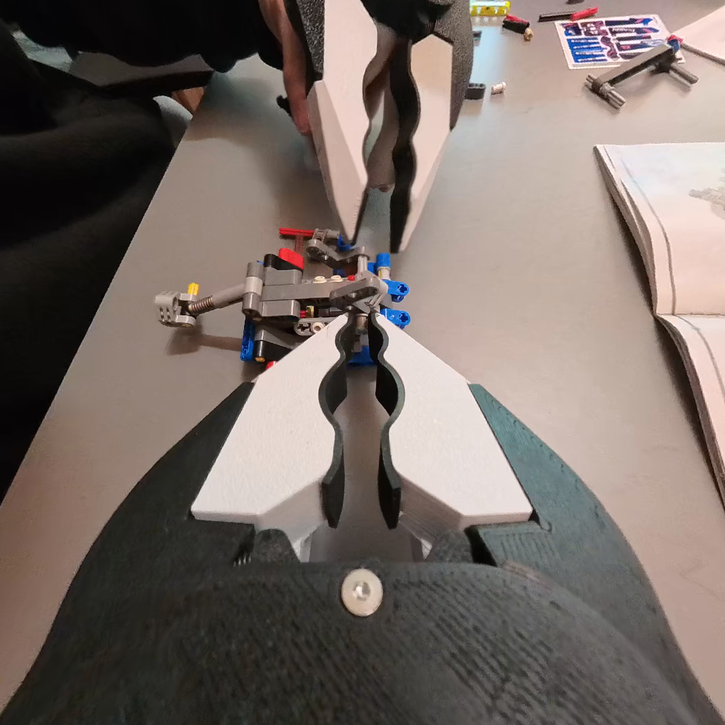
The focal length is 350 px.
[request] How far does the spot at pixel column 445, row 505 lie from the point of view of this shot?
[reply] Approximately 66 millimeters.
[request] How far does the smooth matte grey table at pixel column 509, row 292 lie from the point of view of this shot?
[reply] Approximately 191 millimeters.
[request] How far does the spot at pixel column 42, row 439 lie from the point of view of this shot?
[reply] Approximately 177 millimeters.
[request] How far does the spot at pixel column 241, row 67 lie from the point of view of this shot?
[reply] Approximately 316 millimeters.
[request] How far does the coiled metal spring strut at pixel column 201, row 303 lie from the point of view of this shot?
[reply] Approximately 170 millimeters.
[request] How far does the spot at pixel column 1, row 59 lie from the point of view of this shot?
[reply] Approximately 188 millimeters.
